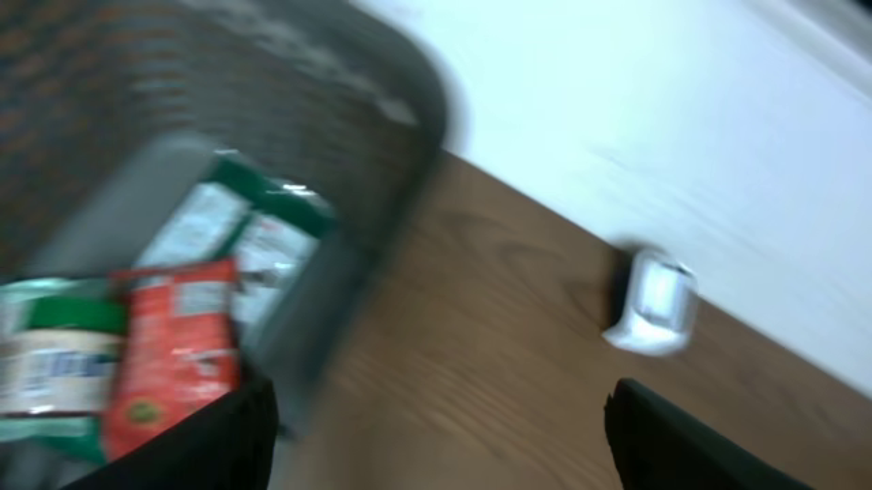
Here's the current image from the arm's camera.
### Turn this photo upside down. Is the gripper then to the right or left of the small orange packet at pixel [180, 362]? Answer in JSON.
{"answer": "left"}

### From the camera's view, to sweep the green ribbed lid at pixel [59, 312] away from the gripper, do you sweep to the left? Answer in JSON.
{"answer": "yes"}

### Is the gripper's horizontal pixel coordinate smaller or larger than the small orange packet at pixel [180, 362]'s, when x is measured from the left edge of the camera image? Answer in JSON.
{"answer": "larger"}

